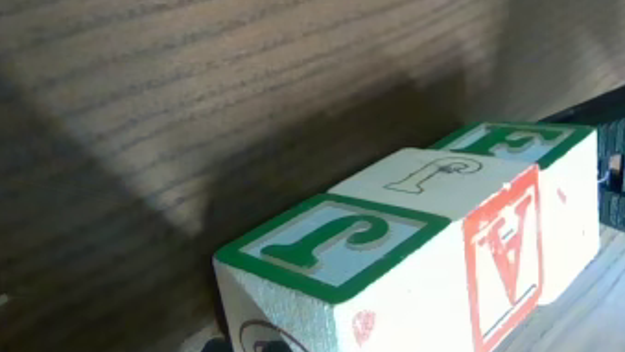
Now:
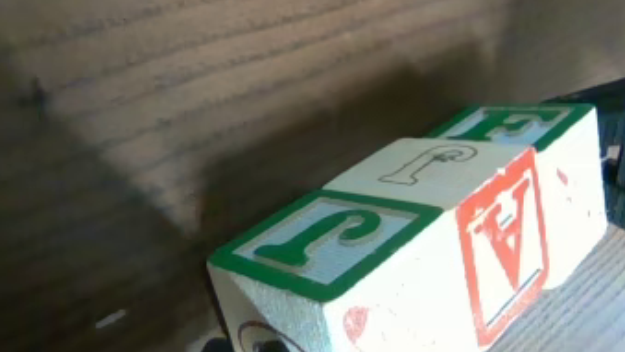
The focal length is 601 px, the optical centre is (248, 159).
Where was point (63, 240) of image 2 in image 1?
out of view
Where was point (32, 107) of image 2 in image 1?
out of view
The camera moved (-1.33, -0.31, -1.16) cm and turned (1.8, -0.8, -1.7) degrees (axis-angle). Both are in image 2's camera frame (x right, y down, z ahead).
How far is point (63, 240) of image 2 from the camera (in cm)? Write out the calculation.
In image 1: out of view, so can't triangulate
Estimated depth ≈ 8.7 cm
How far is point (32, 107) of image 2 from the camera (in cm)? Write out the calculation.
In image 1: out of view, so can't triangulate
Estimated depth ≈ 8.2 cm
